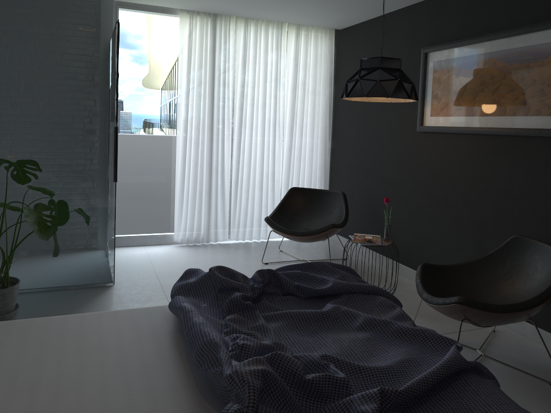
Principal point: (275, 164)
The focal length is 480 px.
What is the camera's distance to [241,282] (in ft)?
6.98

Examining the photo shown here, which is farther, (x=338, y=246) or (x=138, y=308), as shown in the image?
(x=338, y=246)

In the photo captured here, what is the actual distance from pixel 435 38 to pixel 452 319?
2.26 meters

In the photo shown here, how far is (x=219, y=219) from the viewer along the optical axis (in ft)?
17.4

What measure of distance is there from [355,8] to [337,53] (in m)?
1.08

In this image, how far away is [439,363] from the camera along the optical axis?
1519mm

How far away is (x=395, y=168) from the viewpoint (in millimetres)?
4519

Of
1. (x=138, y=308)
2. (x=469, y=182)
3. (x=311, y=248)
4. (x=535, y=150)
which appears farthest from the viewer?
(x=311, y=248)

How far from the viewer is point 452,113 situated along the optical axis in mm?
3811

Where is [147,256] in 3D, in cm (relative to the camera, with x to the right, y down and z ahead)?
(-126, 91, 466)

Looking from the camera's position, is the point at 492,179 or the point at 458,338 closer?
the point at 458,338

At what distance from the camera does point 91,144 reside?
3670 millimetres

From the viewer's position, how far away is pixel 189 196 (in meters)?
5.17

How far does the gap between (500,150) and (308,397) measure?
2.56 m

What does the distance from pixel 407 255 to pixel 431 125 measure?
1.20m

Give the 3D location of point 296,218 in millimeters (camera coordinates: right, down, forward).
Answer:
(220, 564, 4916)

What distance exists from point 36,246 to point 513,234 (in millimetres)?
3459

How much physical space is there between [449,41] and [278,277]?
264 cm

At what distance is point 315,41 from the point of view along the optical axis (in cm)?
549

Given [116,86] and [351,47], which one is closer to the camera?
[116,86]

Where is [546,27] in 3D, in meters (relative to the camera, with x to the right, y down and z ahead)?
(1.71, -0.86, 3.00)

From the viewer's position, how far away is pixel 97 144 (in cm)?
368

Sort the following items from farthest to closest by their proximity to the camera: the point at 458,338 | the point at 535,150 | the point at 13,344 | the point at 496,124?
1. the point at 496,124
2. the point at 535,150
3. the point at 458,338
4. the point at 13,344
